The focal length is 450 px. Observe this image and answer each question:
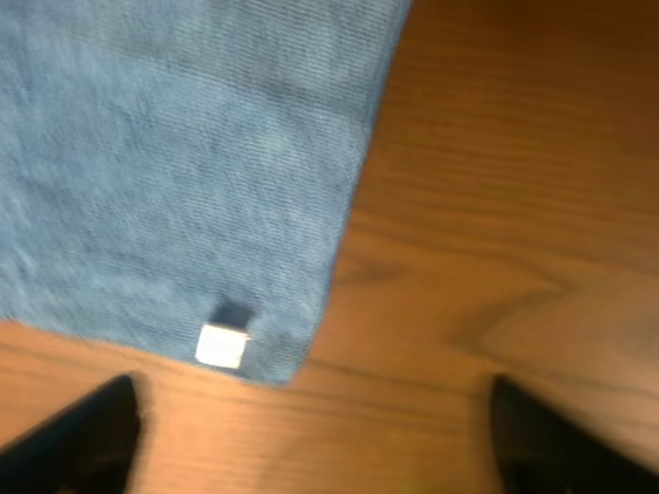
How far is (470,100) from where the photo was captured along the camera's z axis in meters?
0.193

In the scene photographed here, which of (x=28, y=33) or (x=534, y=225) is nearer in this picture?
(x=28, y=33)

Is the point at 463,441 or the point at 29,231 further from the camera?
the point at 463,441

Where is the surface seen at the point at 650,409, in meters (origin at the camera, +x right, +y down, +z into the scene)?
(0.179, 0.091, 0.257)

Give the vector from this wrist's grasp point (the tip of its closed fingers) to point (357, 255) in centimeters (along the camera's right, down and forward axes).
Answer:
(1.8, -3.0, 12.1)

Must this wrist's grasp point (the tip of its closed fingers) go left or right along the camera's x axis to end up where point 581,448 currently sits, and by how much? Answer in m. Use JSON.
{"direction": "right", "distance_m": 0.041}

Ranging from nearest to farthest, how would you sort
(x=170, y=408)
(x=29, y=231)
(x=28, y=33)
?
(x=28, y=33) → (x=29, y=231) → (x=170, y=408)

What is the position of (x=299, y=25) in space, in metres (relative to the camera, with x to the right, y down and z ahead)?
(-0.012, -0.090, 0.179)

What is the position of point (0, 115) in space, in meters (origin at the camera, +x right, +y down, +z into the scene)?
(-0.142, -0.057, 0.183)

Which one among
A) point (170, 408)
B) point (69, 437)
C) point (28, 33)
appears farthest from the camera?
point (170, 408)

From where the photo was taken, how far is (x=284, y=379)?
0.786 feet

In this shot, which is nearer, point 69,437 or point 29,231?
point 69,437

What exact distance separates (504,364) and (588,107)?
0.434ft

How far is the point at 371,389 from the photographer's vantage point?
0.244 metres

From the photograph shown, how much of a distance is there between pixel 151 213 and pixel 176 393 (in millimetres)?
103

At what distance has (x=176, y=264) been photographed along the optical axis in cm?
21.3

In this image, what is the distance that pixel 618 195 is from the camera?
0.693ft

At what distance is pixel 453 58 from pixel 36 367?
0.845 feet

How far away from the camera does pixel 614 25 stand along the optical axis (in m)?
0.185

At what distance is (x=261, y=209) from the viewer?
0.205 metres

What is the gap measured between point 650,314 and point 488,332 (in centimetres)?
8.2

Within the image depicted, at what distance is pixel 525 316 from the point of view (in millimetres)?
232

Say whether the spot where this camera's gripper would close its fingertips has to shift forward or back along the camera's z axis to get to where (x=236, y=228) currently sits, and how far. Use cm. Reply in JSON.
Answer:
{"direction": "forward", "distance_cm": 11.3}

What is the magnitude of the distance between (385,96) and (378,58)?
0.016 metres

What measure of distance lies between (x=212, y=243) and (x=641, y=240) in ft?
0.675

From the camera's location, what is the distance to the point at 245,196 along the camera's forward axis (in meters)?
0.203

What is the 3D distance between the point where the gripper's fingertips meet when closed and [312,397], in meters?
0.157
